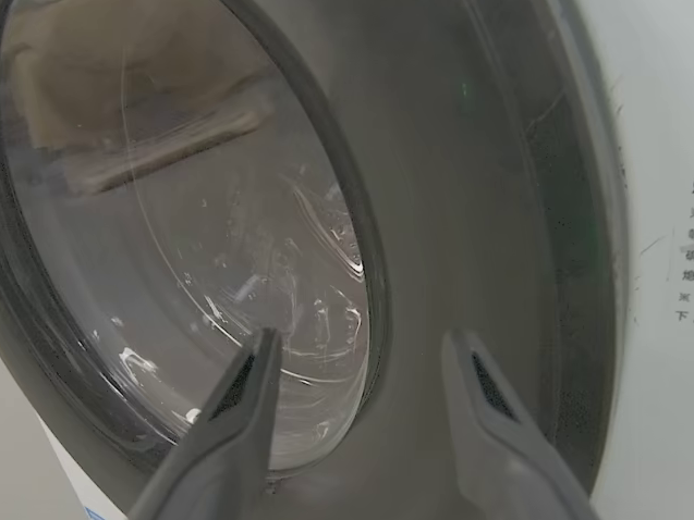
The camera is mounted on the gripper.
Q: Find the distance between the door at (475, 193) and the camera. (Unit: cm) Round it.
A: Roughly 17 cm.
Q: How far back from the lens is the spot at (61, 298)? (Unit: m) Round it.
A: Roughly 0.41 m.
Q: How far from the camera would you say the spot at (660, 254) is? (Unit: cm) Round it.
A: Roughly 18 cm.
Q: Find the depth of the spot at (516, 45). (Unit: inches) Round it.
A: Roughly 6 in.
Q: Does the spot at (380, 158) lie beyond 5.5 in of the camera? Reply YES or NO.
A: YES.
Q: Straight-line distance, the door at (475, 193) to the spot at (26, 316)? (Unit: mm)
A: Roughly 378 mm.
